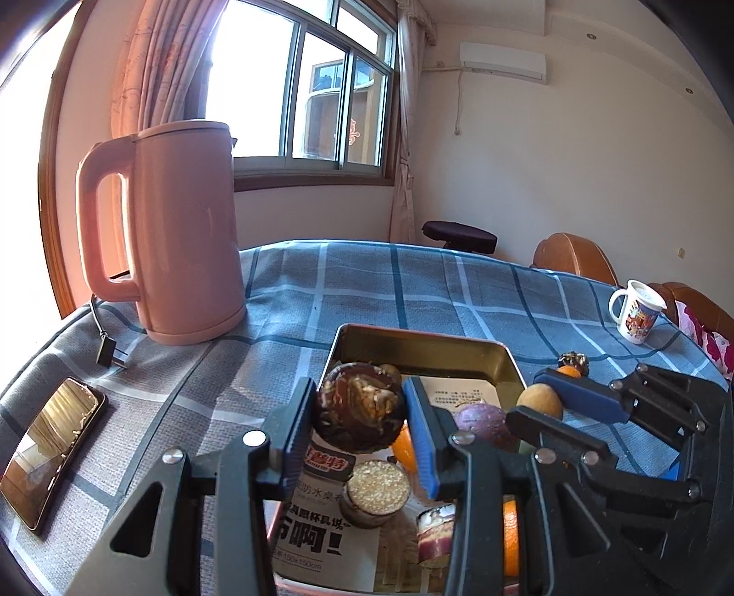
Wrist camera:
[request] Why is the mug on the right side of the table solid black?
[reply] The mug is not solid black; it is white with a colourful design.
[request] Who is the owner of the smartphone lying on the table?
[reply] The photo cannot show that.
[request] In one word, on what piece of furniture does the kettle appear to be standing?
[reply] Table
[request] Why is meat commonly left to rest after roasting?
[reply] Resting allows the juices to redistribute, so that the meat stays moist when it is carved.
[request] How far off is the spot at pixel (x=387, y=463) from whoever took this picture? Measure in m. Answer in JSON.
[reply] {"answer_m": 0.138}
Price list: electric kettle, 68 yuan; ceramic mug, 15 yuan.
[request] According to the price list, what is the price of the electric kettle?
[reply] The electric kettle is priced at 68 yuan.
